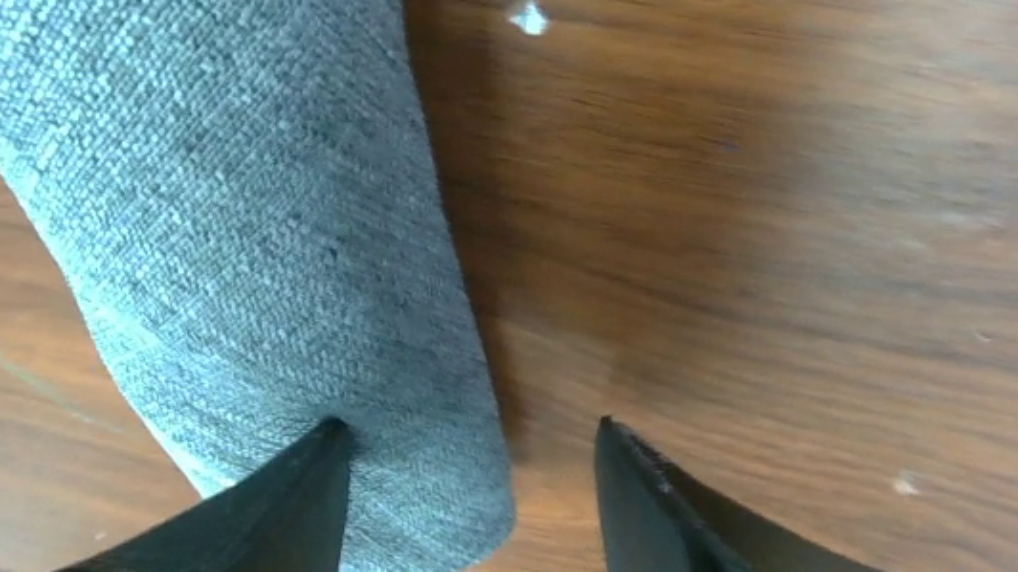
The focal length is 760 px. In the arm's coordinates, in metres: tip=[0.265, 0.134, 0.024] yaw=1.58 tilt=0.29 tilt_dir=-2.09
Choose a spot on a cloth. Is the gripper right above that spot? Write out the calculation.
Cloth: pixel (171, 56)
Going straight down, the gripper lands at: (471, 437)
Offset right in the picture ≈ -0.036 m
Offset up in the picture ≈ 0.077 m
Picture right, in the arm's axes = (cos(yaw), sin(yaw)) = (cos(1.58), sin(1.58)) = (-0.009, 1.000)
Picture up, in the arm's axes = (-sin(yaw), cos(yaw)) = (-1.000, -0.009)
Move = offset right × picture right + offset up × picture up = -0.036 × (-0.009, 1.000) + 0.077 × (-1.000, -0.009) = (-0.077, -0.037) m
Goal = tip + move = (0.265, 0.134) + (-0.077, -0.037) = (0.188, 0.097) m
Length of the move = √((-0.077)² + (-0.037)²) = 0.085 m
Lined up (within 0.02 m)? 0.085 ≥ 0.02, so no
